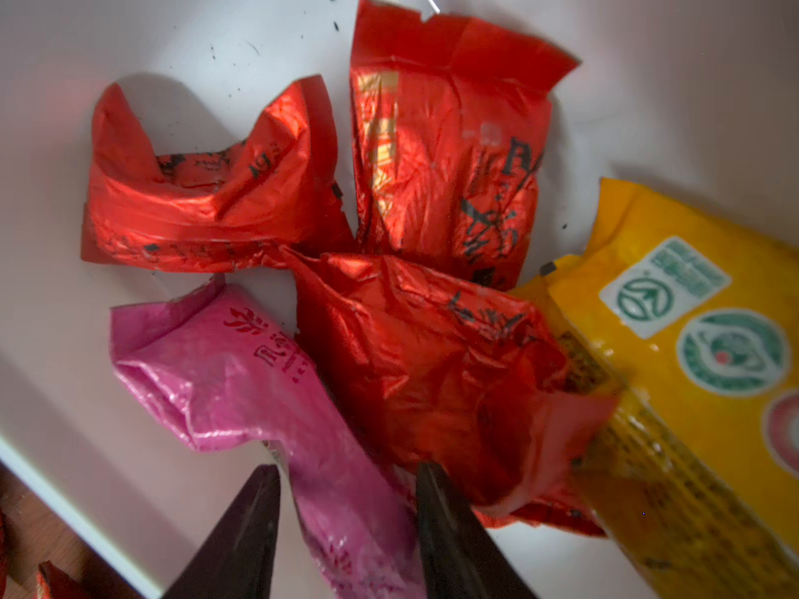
Is moving up or moving down in the wrist cam view what aims the gripper at the yellow bag at (706, 317)? Reply in plain English.
The gripper should go up.
Required end-effector translation to the white label at (673, 279)? Reply in plain English.
The fingertips need to go 72 millimeters right, 57 millimeters up and 7 millimeters forward.
Exercise: find the lateral displacement from the fingertips to the pink tea bag at (207, 360). Reply in plain English.
Close to 39 millimeters left.
Give me the depth of the yellow bag at (706, 317). Reply in plain English.
Around 71 millimeters.
Depth to the pink tea bag at (207, 360), please. Reply in plain English.
Estimated at 90 millimeters.
Vertically, in the tool's frame, how far is it from the tool tip's line to the pink tea bag at (207, 360)? Reply in plain English.
Looks like 33 millimeters up.
